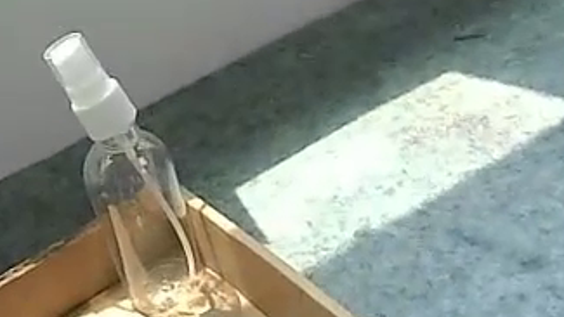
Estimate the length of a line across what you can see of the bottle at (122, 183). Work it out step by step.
Physical size ≈ 4.1 cm
Edges: (89, 197), (173, 164)
Size in the image = √((173 - 89)² + (197 - 164)²) = 90 px
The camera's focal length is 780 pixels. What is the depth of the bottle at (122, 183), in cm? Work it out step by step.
Distance = focal length · physical size / size in the image = 780 · 4.1 / 90 = 35.5 cm
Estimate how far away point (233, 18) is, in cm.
53.8
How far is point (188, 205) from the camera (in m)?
0.395
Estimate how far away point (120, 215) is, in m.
0.359
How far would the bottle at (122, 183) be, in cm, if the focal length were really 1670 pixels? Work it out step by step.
Distance = focal length · physical size / size in the image = 1670 · 4.1 / 90 = 76.1 cm
